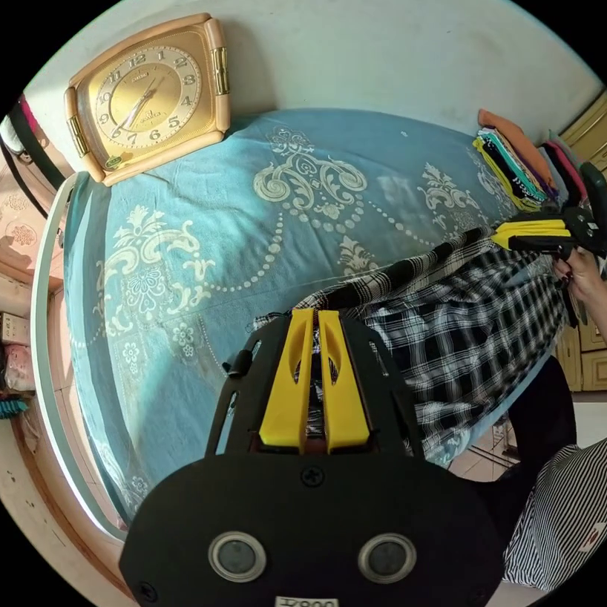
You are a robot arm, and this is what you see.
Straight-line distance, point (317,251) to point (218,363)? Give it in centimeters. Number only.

25.3

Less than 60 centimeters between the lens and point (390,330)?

yep

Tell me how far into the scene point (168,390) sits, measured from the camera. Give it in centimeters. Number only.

28.5

